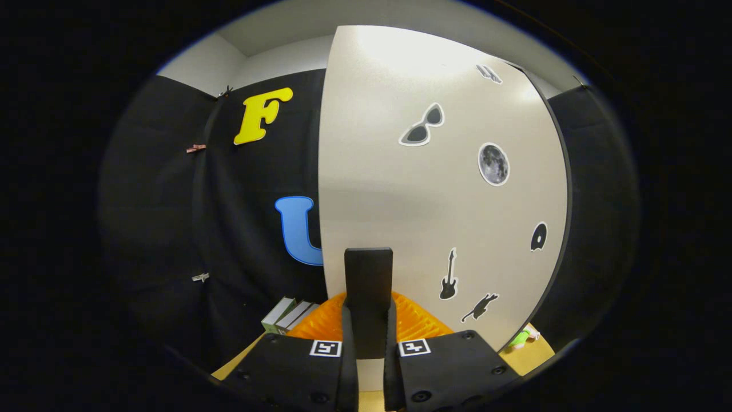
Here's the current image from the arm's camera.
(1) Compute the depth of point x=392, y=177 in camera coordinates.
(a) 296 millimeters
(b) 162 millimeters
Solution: (b)
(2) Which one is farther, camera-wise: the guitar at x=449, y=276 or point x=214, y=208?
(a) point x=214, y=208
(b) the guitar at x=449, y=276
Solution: (a)
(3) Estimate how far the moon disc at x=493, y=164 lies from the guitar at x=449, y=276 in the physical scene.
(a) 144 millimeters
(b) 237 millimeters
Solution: (a)
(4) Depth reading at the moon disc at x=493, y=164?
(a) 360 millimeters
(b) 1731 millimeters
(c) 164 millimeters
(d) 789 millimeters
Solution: (c)
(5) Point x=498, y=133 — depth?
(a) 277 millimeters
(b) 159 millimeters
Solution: (b)
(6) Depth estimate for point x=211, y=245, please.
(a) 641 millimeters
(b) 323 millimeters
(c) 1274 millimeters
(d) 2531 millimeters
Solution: (a)
